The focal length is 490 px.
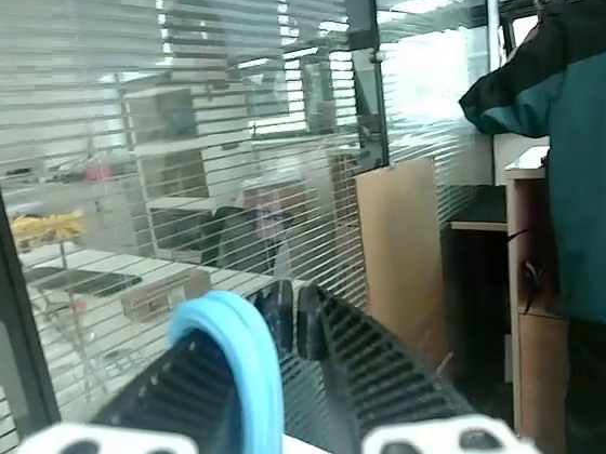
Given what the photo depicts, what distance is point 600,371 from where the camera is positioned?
0.966m

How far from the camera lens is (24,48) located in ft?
2.228

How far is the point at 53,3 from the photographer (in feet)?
2.296

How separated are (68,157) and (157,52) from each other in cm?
23.0

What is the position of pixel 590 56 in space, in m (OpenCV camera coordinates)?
(0.513, -0.304, 0.851)

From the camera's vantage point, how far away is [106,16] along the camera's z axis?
756 millimetres

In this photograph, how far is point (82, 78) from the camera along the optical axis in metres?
0.741

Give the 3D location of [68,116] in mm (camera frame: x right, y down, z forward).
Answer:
(-344, -163, 732)

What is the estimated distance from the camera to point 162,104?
84.8 centimetres

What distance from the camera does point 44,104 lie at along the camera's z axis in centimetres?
70.6

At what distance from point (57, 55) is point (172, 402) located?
748 millimetres

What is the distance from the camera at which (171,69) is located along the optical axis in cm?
85.2

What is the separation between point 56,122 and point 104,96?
0.275 feet

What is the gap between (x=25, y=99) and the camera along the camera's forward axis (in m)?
0.689

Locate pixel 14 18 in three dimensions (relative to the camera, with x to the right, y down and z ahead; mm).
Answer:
(-388, -281, 668)

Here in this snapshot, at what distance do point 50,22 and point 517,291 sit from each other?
1156mm

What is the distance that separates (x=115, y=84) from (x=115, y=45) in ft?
0.194
